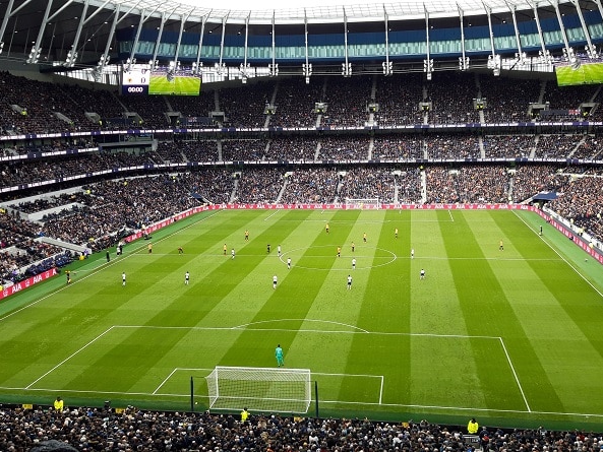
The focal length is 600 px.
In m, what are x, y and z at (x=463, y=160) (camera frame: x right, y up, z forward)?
(20.83, 8.38, 75.87)

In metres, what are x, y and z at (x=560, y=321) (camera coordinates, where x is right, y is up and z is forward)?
(13.37, -4.93, 30.19)

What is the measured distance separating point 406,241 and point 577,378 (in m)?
27.8

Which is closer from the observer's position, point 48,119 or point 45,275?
point 45,275

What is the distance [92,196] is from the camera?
62.6 metres

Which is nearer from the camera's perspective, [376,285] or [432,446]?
[432,446]

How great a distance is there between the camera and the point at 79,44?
76585 mm

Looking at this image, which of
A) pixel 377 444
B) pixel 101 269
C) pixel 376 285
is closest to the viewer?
pixel 377 444

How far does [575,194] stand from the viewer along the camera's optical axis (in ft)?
199

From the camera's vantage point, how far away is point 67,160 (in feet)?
215

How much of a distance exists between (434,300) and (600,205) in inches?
1105

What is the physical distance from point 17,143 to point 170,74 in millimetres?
17004

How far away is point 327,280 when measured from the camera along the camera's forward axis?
39305mm

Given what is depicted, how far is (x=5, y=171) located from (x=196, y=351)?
3791cm

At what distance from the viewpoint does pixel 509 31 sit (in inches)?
2959

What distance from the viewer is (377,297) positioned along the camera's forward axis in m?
35.3

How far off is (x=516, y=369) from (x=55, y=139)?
5615cm

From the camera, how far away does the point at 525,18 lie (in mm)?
74764

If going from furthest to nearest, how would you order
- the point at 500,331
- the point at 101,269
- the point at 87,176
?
1. the point at 87,176
2. the point at 101,269
3. the point at 500,331

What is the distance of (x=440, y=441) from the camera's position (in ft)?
57.0

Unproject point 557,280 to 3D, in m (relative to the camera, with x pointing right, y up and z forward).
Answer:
(16.39, -3.51, 37.45)

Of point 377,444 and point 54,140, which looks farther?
point 54,140

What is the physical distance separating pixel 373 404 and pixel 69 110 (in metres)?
61.3
